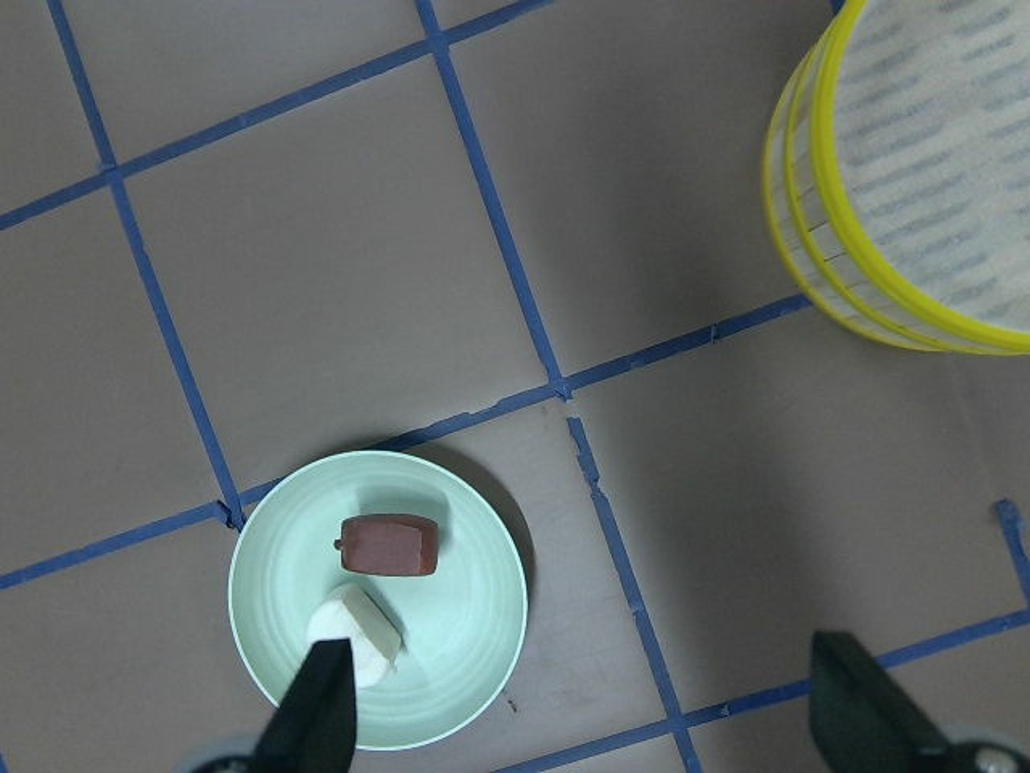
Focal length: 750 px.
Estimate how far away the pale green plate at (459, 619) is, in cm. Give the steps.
Physical span ~ 19.5 cm
Opposite edges: (245, 528), (513, 665)
Apparent span = sqrt((513 - 245)**2 + (665 - 528)**2) = 301 px
Distance = focal length * physical span / apparent span = 750 * 19.5 / 301 = 48.6 cm
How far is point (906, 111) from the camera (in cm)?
37.9
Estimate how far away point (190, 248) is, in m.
0.51
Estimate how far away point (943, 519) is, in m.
0.48
